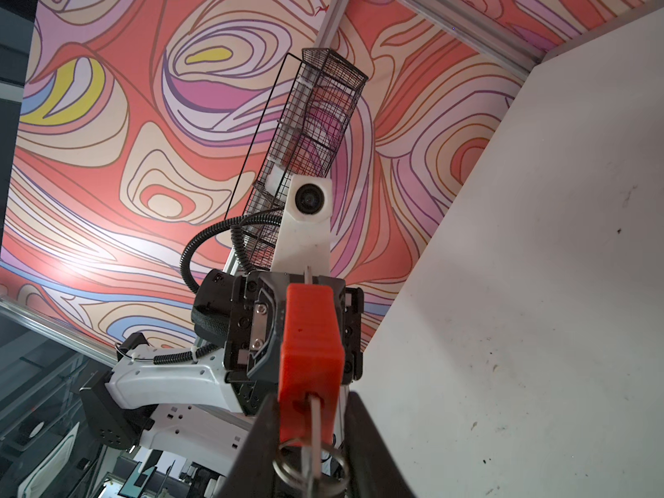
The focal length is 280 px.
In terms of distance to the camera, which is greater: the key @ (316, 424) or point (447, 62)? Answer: Point (447, 62).
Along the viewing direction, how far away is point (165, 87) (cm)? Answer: Somewhere near 57.4 cm.
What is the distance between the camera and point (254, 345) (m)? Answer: Somewhere near 0.176 m.
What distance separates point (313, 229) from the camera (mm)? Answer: It's about 216 mm away.
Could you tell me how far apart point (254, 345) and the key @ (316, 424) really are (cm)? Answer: About 10.2 cm.
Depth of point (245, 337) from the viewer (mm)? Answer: Depth: 203 mm.
